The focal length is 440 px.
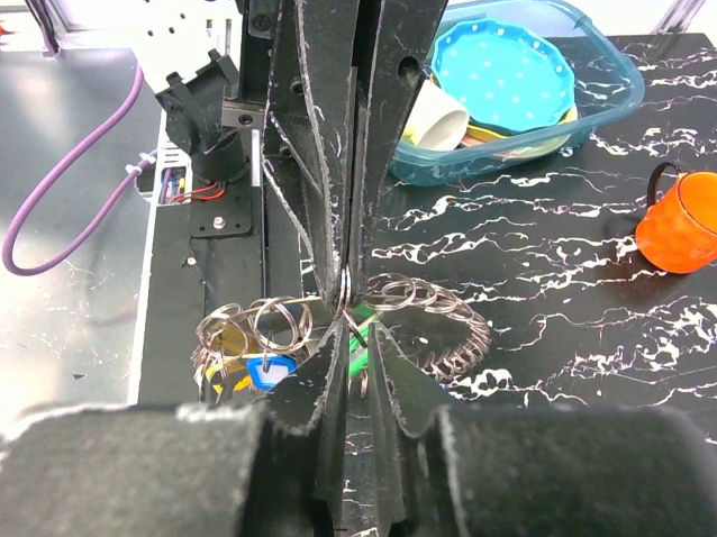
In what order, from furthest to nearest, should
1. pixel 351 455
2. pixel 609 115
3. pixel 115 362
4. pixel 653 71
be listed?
pixel 653 71 → pixel 609 115 → pixel 115 362 → pixel 351 455

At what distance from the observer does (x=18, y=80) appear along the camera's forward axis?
61.3 cm

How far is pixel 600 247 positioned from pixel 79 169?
2.109ft

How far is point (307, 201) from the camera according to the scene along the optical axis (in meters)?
0.18

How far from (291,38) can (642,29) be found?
2.780ft

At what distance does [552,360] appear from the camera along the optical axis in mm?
451

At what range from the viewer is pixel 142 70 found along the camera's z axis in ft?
1.34

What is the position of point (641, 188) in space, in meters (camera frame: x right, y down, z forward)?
(0.369, -0.105, 0.567)

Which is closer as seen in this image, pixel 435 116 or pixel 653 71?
pixel 435 116

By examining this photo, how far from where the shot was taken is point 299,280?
1.592 feet

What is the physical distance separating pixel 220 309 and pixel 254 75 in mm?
301

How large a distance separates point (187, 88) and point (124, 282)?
0.706 feet

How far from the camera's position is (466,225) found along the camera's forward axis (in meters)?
0.53

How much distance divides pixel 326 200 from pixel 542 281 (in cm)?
41.3

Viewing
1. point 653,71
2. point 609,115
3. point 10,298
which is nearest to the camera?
point 10,298

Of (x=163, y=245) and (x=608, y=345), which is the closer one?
(x=608, y=345)

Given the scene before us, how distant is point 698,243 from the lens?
0.45m

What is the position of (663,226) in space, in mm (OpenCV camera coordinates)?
(334, -46, 474)

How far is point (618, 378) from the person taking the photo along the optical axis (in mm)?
445

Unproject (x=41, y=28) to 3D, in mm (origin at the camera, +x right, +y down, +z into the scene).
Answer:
(-448, -339, 623)

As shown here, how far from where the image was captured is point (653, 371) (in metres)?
0.45

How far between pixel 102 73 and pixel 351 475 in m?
0.63

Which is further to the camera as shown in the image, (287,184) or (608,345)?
(608,345)
